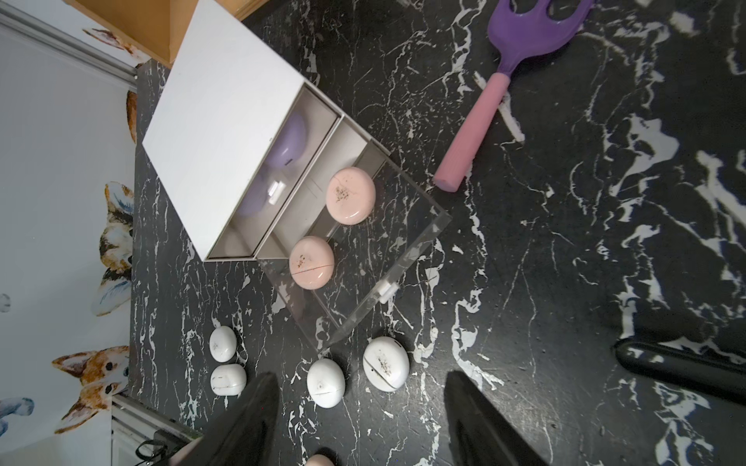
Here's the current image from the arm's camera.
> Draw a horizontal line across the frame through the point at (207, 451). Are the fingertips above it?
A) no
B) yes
B
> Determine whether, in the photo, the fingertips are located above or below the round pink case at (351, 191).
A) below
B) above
A
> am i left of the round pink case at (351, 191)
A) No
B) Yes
A
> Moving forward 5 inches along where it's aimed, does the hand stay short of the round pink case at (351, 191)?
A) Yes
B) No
A
